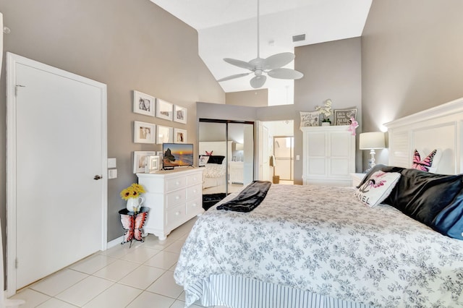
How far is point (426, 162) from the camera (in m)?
1.79
